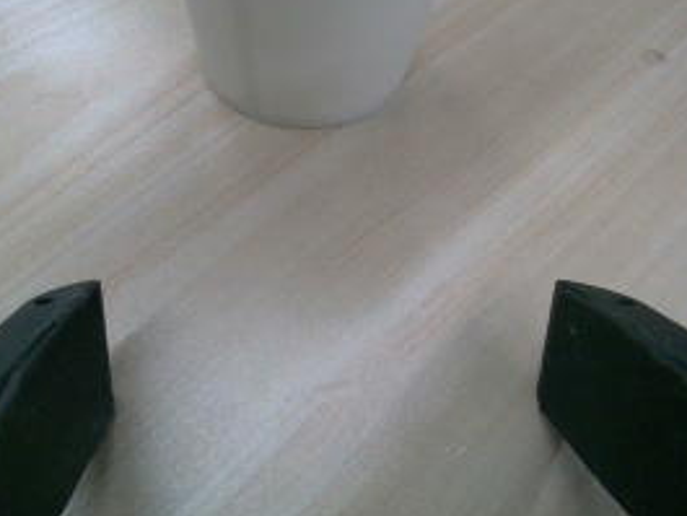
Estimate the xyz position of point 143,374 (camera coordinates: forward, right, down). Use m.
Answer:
(0.106, -0.039, 0.023)

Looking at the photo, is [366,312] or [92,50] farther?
[92,50]

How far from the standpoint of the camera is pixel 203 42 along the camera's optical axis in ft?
0.449

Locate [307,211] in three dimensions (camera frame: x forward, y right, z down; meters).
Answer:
(0.131, -0.009, -0.011)

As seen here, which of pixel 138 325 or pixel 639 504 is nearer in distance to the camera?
pixel 639 504

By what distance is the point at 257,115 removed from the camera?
0.481 ft

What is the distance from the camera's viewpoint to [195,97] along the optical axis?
15.2cm

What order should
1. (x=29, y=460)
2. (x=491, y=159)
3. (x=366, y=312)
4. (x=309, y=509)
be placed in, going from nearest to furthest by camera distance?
(x=29, y=460) < (x=309, y=509) < (x=366, y=312) < (x=491, y=159)

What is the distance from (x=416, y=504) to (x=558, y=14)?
0.148 metres

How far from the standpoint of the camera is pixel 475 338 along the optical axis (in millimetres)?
117

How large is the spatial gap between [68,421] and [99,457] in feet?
0.102

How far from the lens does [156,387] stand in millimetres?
105

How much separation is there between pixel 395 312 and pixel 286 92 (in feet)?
0.196

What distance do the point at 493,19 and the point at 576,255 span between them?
0.083 metres

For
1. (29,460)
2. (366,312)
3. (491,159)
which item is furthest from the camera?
(491,159)

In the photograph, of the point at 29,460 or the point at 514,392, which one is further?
the point at 514,392

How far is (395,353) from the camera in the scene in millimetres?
113

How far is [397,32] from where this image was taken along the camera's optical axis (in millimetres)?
131

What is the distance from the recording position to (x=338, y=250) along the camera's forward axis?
4.95 inches

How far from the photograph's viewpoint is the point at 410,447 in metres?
0.104

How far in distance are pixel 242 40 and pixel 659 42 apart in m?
0.120

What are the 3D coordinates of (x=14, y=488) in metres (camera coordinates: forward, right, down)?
(0.057, -0.036, 0.026)

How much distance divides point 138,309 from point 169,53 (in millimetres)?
85
